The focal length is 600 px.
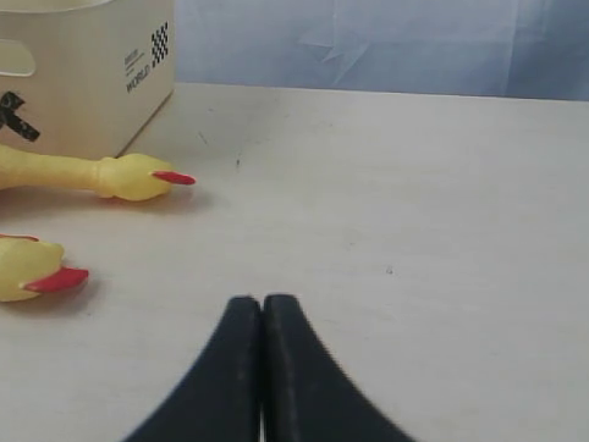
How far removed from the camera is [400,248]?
453mm

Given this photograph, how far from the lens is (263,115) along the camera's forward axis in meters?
0.630

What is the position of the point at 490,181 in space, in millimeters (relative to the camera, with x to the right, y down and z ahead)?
(170, -35, 533)

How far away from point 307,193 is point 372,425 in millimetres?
438

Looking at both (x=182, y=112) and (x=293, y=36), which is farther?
(x=293, y=36)

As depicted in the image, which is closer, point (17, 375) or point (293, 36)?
point (17, 375)

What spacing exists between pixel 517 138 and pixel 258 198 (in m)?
0.274

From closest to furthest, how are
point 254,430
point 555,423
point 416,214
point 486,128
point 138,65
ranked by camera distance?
1. point 254,430
2. point 555,423
3. point 416,214
4. point 138,65
5. point 486,128

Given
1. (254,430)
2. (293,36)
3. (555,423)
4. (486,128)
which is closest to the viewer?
(254,430)

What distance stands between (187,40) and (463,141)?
1.319 feet

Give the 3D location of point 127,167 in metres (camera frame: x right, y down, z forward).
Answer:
(-0.133, -0.042, 0.471)

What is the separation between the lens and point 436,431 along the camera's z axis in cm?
32.9

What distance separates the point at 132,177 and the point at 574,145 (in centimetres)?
41.5

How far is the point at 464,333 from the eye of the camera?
38.6 cm

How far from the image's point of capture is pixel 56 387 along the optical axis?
0.340 m

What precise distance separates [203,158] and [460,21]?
0.394m

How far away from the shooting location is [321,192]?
511 mm

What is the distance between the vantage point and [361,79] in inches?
31.49

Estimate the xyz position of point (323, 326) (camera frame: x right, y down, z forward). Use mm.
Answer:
(18, 66, 386)

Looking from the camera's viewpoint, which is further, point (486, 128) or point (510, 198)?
point (486, 128)

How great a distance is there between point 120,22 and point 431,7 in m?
0.413

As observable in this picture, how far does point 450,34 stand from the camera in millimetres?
754

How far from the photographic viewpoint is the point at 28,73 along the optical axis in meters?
0.472
